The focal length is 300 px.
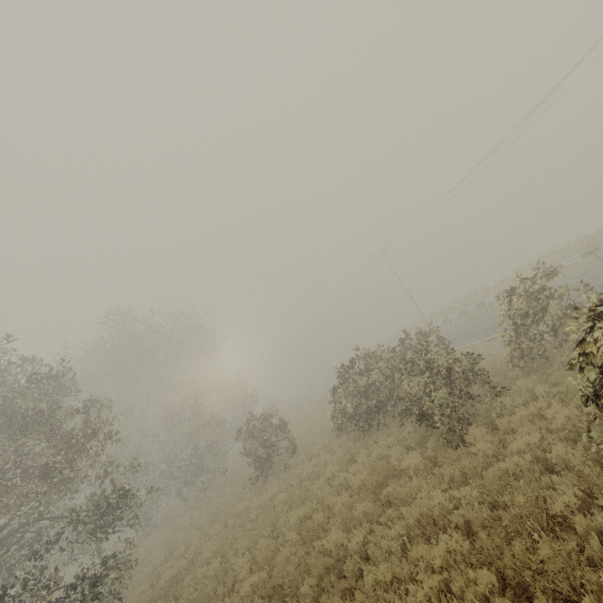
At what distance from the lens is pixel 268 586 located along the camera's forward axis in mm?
7129

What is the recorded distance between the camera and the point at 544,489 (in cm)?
523

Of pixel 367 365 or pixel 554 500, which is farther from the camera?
pixel 367 365

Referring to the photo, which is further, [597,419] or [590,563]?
[597,419]

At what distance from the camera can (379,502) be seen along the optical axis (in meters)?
8.27

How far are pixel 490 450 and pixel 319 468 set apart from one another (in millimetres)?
8677

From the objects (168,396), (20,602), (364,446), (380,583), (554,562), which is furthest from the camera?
(168,396)

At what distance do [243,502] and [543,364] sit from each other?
14461 millimetres

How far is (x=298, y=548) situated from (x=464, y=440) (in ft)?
17.6

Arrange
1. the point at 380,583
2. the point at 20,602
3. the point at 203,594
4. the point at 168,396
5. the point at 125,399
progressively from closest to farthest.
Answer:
the point at 380,583, the point at 20,602, the point at 203,594, the point at 125,399, the point at 168,396

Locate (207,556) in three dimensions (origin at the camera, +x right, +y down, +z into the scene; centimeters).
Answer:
(-364, 989, 1170)

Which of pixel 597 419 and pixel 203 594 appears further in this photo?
pixel 203 594

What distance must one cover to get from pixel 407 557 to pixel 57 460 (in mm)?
10447

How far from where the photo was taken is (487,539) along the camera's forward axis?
17.1 feet

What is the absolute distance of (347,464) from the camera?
11531mm

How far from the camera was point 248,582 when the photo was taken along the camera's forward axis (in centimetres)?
781

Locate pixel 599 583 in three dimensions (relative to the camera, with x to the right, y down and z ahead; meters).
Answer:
(3.64, 3.44, 3.68)

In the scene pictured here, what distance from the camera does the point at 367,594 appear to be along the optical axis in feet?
17.2

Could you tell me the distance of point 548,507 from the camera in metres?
4.78
